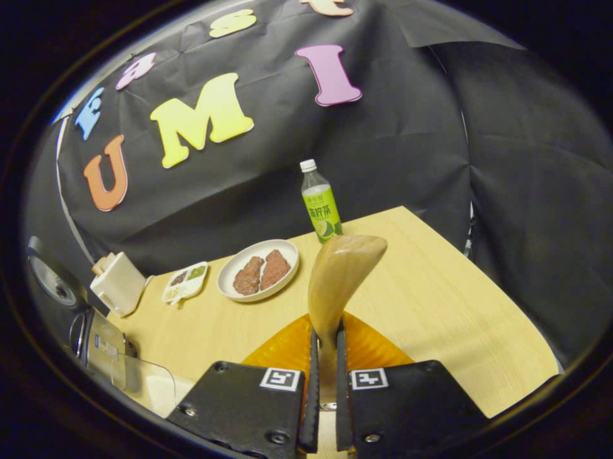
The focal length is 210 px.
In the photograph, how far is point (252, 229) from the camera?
0.711m

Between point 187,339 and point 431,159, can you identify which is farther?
point 431,159

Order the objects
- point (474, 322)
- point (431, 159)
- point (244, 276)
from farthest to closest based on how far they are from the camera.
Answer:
point (431, 159), point (244, 276), point (474, 322)

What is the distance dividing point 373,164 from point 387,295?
524 mm

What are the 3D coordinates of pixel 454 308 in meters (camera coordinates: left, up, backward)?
(-0.198, -0.123, -0.205)

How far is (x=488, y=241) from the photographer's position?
1.867 feet

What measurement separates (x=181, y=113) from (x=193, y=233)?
0.508m

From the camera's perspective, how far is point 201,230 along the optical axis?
683 mm

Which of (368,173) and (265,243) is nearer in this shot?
(265,243)

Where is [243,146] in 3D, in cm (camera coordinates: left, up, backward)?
(20.8, 30.4, -59.2)

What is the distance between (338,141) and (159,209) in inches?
27.36

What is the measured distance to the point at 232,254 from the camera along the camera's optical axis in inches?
29.15

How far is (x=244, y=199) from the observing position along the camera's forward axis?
2.172ft

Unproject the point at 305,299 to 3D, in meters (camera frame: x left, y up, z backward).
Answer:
(0.004, -0.139, -0.342)

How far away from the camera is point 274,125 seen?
1.869 ft

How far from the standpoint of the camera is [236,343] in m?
0.285

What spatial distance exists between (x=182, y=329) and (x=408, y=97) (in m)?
1.018

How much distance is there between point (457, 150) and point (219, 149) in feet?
2.775

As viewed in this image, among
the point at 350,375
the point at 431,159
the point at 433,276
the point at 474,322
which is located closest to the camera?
the point at 350,375

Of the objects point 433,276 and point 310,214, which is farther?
point 310,214

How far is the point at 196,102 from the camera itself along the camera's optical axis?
1.648 ft

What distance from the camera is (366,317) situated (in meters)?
0.260

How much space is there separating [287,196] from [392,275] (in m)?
0.470
